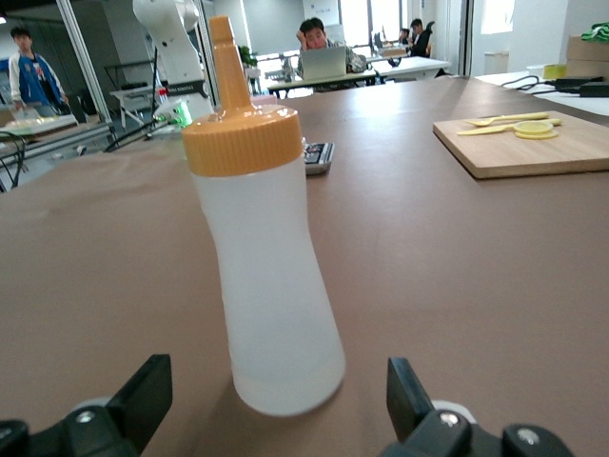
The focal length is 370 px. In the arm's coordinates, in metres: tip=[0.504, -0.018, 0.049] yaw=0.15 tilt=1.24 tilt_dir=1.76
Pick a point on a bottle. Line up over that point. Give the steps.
Bottle: at (271, 286)
Spot straight below the gripper: (302, 446)
Offset right in the picture ≈ -0.003 m
Offset up in the picture ≈ 0.027 m
Picture right, in the arm's axes = (cos(yaw), sin(yaw)) = (cos(0.15), sin(0.15)) = (0.989, 0.149)
Picture up, in the arm's axes = (-sin(yaw), cos(yaw)) = (-0.149, 0.989)
Move = offset right × picture right + offset up × picture up = -0.003 × (0.989, 0.149) + 0.027 × (-0.149, 0.989) = (-0.007, 0.026) m
Goal = tip + move = (0.504, -0.018) + (-0.007, 0.026) = (0.497, 0.008) m
Length of the move = √((-0.007)² + 0.026²) = 0.027 m
Lined up before moving (within 0.02 m)? 0.027 ≥ 0.02, so no
